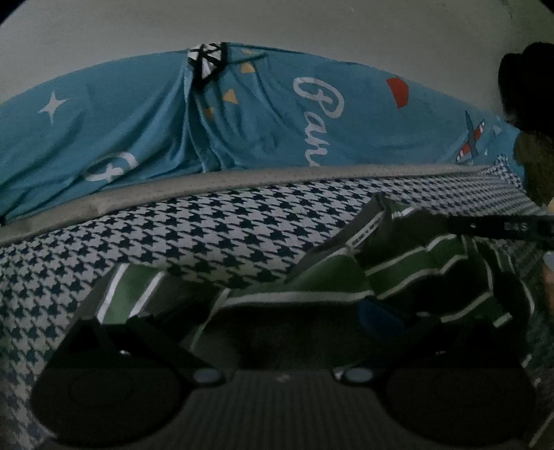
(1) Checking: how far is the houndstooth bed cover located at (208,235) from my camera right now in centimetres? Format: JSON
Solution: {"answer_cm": 23.6}
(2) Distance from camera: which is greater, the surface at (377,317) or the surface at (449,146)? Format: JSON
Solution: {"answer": "surface at (449,146)"}
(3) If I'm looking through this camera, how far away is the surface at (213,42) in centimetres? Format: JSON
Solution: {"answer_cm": 29.0}
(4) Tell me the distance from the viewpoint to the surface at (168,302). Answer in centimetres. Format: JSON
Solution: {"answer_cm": 14.8}
